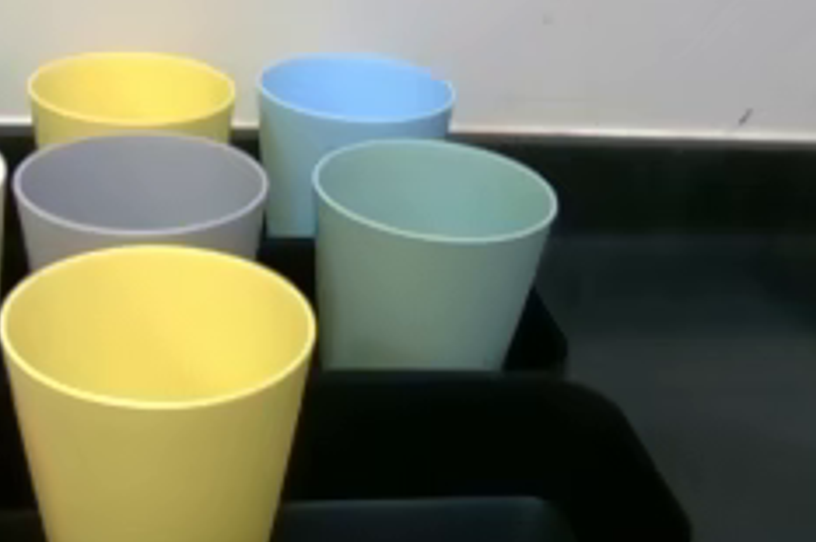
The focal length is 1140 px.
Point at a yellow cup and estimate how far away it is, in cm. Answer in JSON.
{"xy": [159, 333], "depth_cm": 32.8}
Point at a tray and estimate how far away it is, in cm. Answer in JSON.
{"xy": [485, 533], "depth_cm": 36.2}
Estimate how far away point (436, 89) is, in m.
0.470
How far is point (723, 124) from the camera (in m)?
0.543
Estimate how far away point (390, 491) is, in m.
0.370
